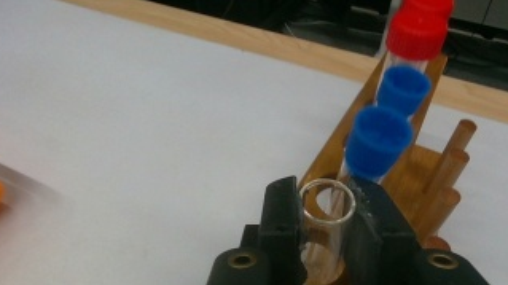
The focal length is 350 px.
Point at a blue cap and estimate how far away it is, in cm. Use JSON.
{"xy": [381, 137], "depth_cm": 7.8}
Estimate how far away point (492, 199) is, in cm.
24.8
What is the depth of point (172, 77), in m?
0.336
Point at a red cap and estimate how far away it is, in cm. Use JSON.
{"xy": [418, 29], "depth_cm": 12.5}
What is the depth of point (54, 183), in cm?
23.9
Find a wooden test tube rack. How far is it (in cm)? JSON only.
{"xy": [418, 183], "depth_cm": 23.3}
